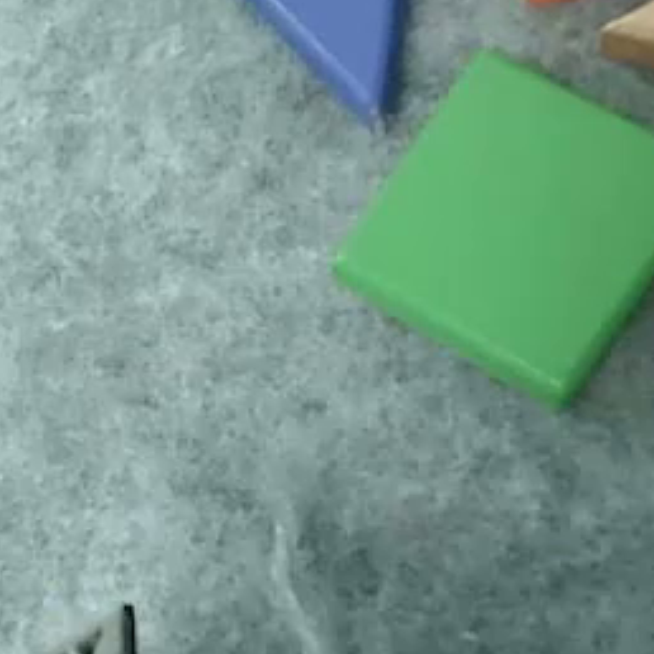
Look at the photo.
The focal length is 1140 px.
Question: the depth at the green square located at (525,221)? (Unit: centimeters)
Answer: Approx. 14 cm

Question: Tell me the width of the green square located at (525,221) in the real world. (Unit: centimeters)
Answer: Approx. 3 cm

